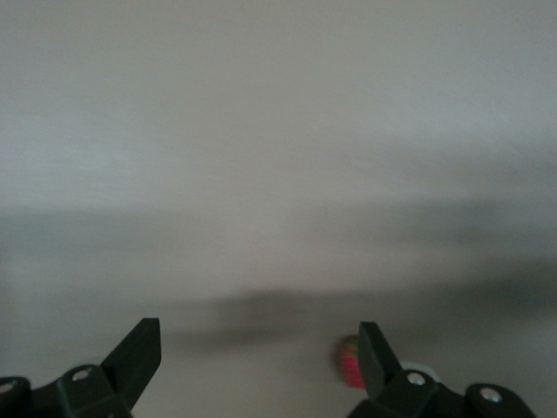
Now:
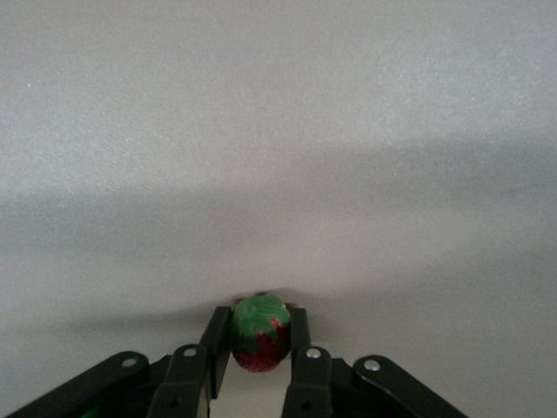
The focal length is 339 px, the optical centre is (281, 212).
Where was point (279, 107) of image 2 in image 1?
[380, 212]
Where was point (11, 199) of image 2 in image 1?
[189, 252]
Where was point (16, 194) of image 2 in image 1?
[193, 249]
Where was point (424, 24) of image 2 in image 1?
[472, 173]
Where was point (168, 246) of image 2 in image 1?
[294, 294]
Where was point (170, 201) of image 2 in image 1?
[300, 264]
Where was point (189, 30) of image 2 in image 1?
[330, 158]
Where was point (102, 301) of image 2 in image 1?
[240, 329]
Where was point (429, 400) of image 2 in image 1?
on the gripper
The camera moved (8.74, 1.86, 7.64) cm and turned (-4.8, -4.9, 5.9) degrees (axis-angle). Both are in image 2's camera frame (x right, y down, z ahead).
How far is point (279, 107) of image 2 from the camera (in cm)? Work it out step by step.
Match in image 1: (380, 212)
Lens distortion: small
Corrected for the turn = (380, 212) rotated by (4.8, 4.9, -5.9) degrees = (411, 171)
Disparity in x = 411 - 279 = 132 px
Pixels from centre = 411 - 281 = 130 px
Depth = (focal length * move right - pixels from centre * move ahead) / disparity = (339 * 8.74 - 130 * 7.64) / 132 = (2962.86 - 993.2) / 132 = 1969.66 / 132 = 14.9 cm
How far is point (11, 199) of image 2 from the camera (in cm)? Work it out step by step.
Match in image 1: (189, 252)
Lens distortion: small
Corrected for the turn = (189, 252) rotated by (4.8, 4.9, -5.9) degrees = (223, 230)
Disparity in x = 223 - 11 = 212 px
Pixels from centre = 223 - 281 = -58 px
Depth = (focal length * move right - pixels from centre * move ahead) / disparity = (339 * 8.74 - (-58) * 7.64) / 212 = (2962.86 - (-443.12)) / 212 = 3405.98 / 212 = 16.1 cm
